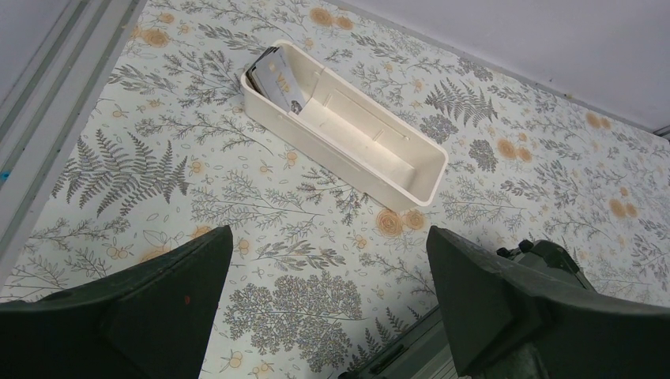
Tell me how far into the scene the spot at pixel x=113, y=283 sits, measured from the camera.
The image puts the spot at pixel x=113, y=283 at a depth of 8.4cm.
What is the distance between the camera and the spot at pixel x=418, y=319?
The range from the camera to the spot at pixel x=418, y=319 is 42.0cm.
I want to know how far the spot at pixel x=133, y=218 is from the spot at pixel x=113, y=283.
The straight-line distance between the spot at pixel x=133, y=218 and the spot at pixel x=113, y=283 is 31.4cm.
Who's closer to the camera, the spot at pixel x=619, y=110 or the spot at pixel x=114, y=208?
Looking at the spot at pixel x=619, y=110 and the spot at pixel x=114, y=208, the camera sits closer to the spot at pixel x=114, y=208.
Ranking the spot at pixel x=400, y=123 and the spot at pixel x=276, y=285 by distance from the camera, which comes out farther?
Of the pair the spot at pixel x=400, y=123 and the spot at pixel x=276, y=285, the one farther out is the spot at pixel x=400, y=123.
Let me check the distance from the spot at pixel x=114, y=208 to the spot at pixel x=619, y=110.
In the real scene, the spot at pixel x=114, y=208 and the spot at pixel x=619, y=110 are separated by 99.4cm, point to point.
